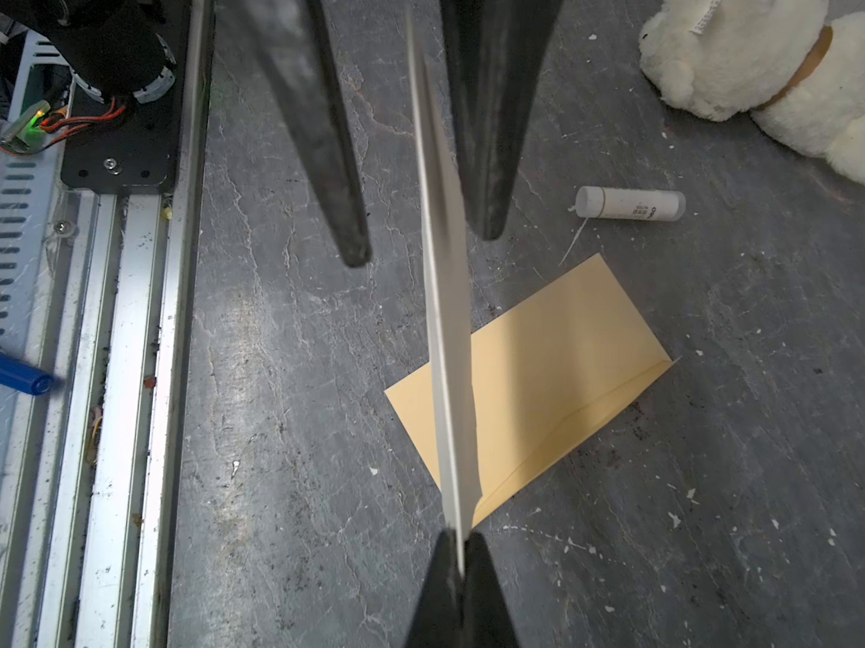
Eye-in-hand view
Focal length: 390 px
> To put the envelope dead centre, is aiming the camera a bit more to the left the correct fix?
no
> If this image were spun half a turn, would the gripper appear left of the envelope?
no
